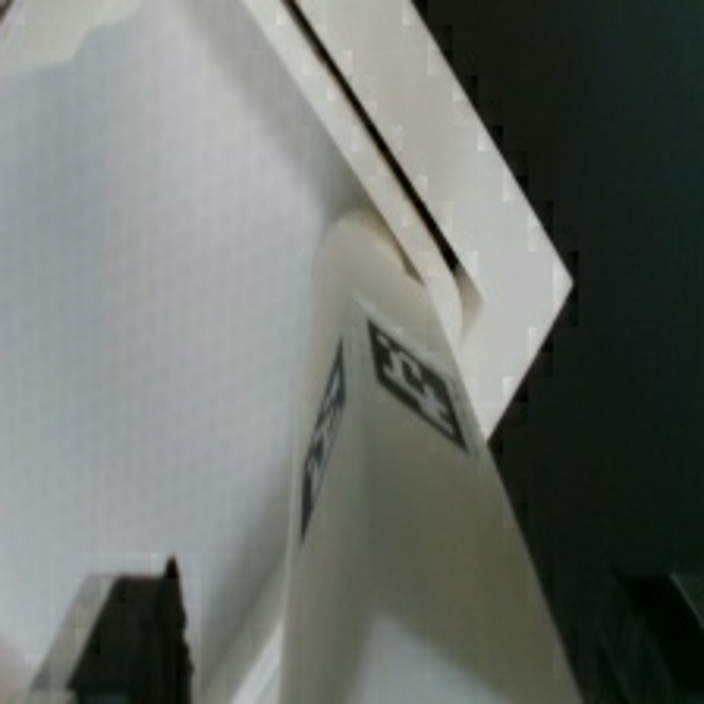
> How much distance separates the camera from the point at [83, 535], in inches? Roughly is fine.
8 in
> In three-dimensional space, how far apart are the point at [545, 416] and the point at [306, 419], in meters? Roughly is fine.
0.11 m
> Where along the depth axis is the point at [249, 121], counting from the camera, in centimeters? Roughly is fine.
17 cm
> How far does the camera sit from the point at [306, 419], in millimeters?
122 mm
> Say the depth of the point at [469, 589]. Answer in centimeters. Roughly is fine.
6 cm
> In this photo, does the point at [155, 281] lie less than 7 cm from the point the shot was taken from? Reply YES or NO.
NO
